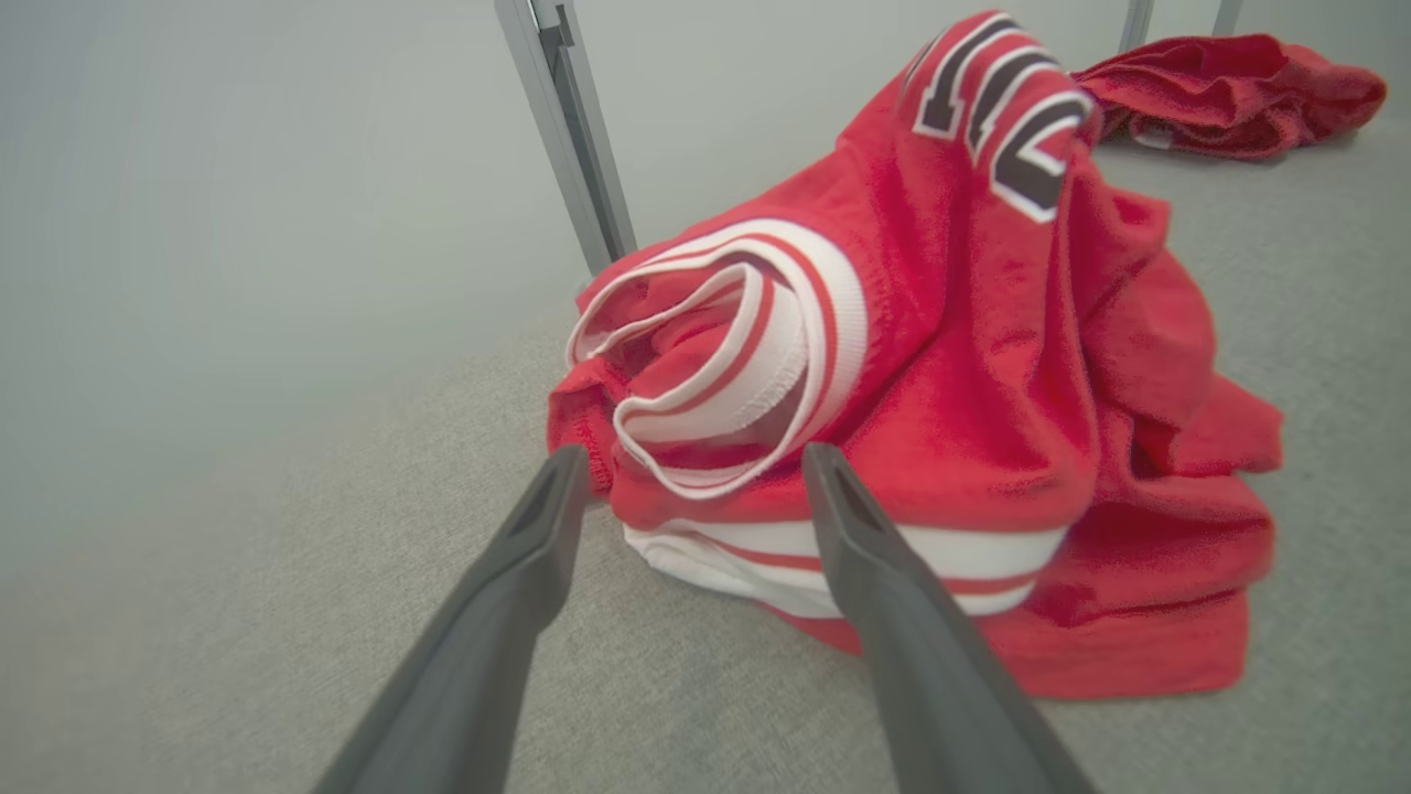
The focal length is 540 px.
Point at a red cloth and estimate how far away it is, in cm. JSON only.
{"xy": [1241, 97], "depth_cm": 27.2}
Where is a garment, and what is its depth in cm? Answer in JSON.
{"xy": [933, 312], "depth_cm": 12.2}
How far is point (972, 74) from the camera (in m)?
0.12
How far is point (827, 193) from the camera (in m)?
0.14
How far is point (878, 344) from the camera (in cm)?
12.2
